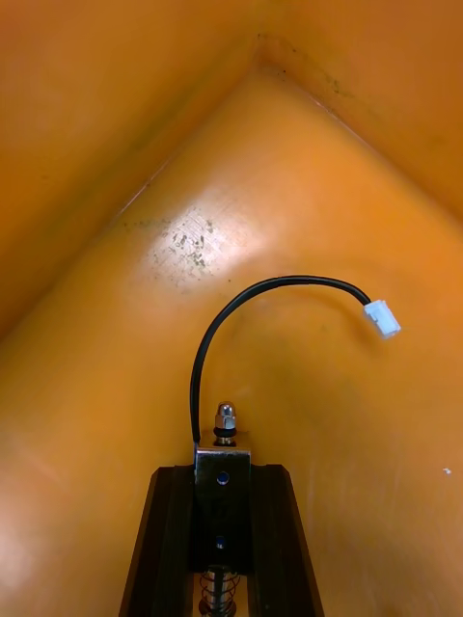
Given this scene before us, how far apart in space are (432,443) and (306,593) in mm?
63

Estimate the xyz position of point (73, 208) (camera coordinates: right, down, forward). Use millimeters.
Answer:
(-37, -23, 95)

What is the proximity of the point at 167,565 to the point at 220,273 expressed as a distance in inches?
2.82

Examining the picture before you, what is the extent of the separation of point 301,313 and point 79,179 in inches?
2.71

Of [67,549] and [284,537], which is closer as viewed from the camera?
[284,537]

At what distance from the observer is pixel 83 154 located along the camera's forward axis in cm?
8.4

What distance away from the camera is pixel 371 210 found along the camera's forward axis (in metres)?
0.114

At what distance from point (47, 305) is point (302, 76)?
102 mm

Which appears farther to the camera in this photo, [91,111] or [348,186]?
[348,186]

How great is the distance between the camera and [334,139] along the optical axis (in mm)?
116

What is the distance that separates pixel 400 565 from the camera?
0.104 meters

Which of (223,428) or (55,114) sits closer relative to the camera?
(55,114)

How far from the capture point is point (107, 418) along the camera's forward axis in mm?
108

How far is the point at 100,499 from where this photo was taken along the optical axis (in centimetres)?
10.6

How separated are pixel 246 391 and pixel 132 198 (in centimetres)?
6.6

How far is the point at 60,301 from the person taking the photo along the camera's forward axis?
11.1 cm

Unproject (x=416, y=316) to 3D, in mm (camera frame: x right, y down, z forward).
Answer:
(57, 5, 111)

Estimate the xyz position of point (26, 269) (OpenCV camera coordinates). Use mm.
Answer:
(-50, -8, 96)

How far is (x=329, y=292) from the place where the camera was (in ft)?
0.365

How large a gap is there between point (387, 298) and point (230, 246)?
0.049m

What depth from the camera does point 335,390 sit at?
10.9 centimetres
